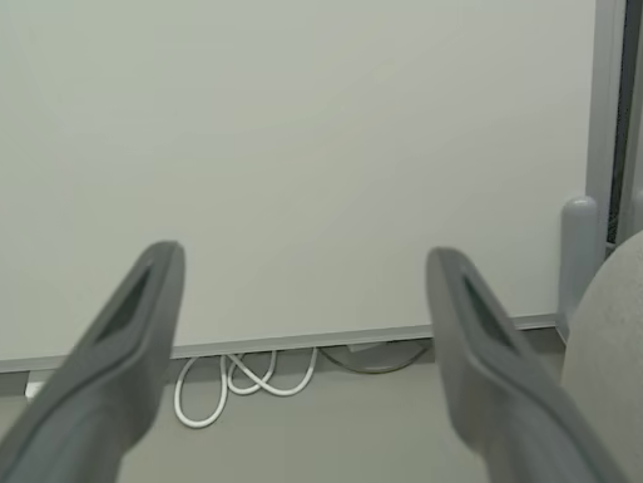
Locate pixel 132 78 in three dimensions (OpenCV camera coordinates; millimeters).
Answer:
(-205, -176, 655)

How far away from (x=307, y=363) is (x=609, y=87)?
0.53 metres

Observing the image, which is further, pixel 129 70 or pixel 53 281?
pixel 53 281

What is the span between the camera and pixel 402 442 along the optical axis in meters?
0.74

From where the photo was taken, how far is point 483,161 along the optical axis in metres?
0.69

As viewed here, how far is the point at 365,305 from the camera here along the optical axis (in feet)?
2.58

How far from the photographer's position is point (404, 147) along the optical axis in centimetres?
68.2

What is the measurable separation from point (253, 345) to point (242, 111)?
0.32 m

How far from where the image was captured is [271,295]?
2.567 ft

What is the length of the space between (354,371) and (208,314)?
0.723 ft

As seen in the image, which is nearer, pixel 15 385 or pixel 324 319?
pixel 324 319

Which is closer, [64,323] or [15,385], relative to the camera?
[64,323]

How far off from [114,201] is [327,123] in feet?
0.89

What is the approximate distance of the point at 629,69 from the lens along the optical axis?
2.110 feet

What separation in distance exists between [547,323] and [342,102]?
15.50 inches

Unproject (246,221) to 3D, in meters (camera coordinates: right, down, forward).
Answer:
(-0.091, -0.024, 0.733)

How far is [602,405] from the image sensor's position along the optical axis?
40.9 centimetres

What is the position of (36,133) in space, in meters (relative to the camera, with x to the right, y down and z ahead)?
(-0.325, -0.123, 0.689)

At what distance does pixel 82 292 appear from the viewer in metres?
0.79

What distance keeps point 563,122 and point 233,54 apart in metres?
0.36

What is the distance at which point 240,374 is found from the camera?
88.3 cm

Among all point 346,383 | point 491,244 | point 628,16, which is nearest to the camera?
point 628,16

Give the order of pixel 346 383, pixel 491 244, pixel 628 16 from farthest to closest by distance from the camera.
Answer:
pixel 346 383 → pixel 491 244 → pixel 628 16
